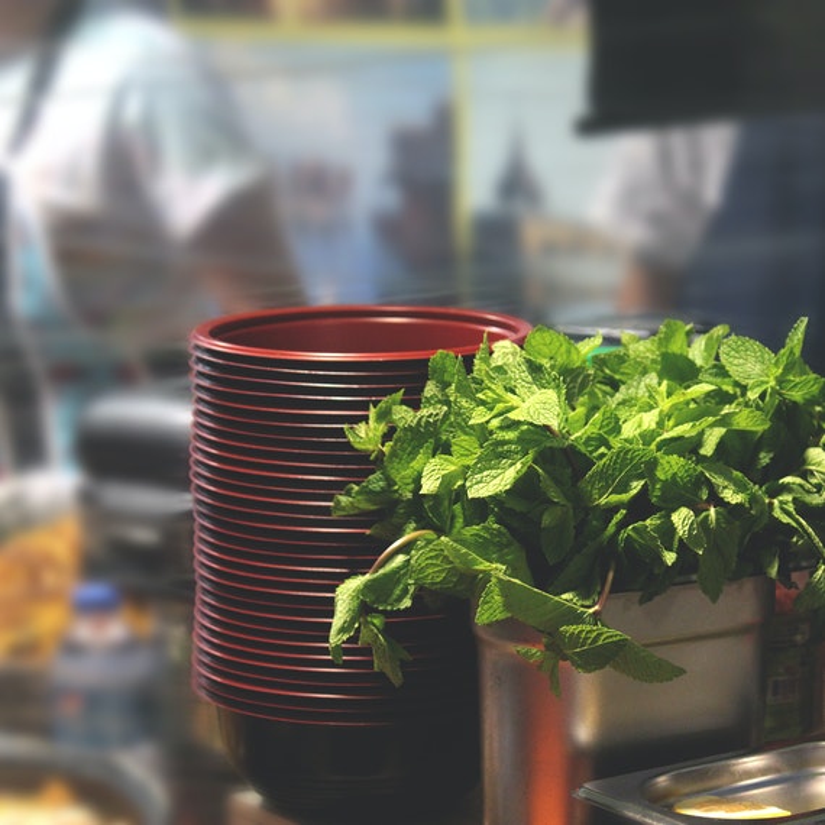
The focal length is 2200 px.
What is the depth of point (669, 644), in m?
1.13
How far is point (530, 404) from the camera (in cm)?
110.8
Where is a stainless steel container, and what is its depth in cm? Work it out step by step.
Location: (620, 705)
Opposite edges: (484, 769), (770, 610)
Size in the image = √((770 - 484)² + (769 - 610)²) = 327 px
True size ≈ 16.9 cm
Depth = focal length · true size / size in the image = 2200 · 16.9 / 327 = 113.7 cm
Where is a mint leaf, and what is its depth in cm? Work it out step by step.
Location: (534, 605)
Opposite edges: (487, 588), (591, 623)
Size in the image = √((591 - 487)² + (623 - 588)²) = 110 px
True size ≈ 5.4 cm
Depth = focal length · true size / size in the image = 2200 · 5.4 / 110 = 108.0 cm
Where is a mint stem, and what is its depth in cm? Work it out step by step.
Location: (398, 547)
Opposite edges: (368, 572), (433, 530)
Size in the image = √((433 - 368)² + (572 - 530)²) = 77 px
True size ≈ 4.0 cm
Depth = focal length · true size / size in the image = 2200 · 4.0 / 77 = 114.3 cm
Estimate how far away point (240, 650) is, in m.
1.22
